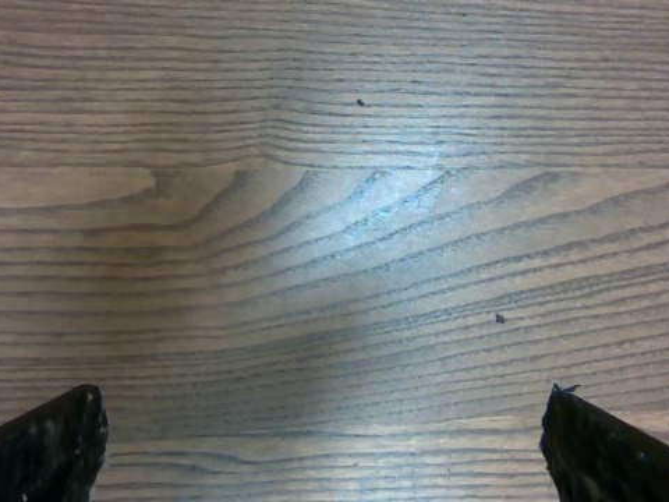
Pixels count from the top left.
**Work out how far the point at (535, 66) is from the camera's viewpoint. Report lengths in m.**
0.212 m

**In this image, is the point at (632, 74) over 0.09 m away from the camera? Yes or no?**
yes

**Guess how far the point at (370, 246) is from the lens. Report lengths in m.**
0.210 m

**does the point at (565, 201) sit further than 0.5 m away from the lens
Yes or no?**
no

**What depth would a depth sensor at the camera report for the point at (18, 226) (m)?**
0.194 m

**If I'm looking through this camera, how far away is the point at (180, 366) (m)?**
0.204 m

